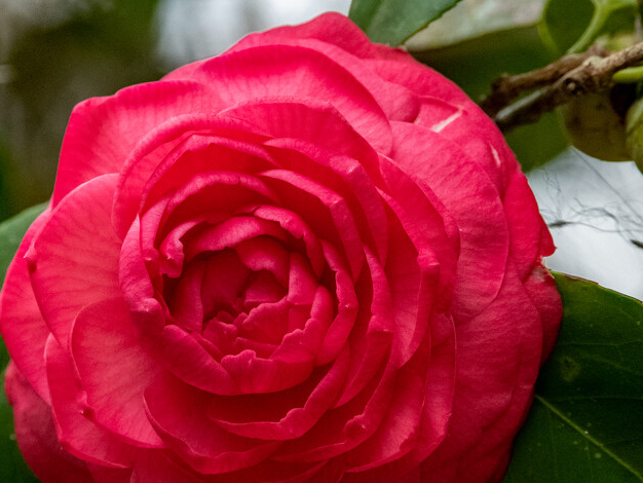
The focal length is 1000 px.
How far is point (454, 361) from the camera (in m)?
0.14
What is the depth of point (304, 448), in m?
0.14
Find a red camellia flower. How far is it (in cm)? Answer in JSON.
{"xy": [278, 308], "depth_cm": 13.5}
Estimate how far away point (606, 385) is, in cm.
15.3
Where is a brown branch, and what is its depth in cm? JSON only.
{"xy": [591, 74], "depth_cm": 16.7}
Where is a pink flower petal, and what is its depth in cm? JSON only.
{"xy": [294, 84], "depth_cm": 14.6}
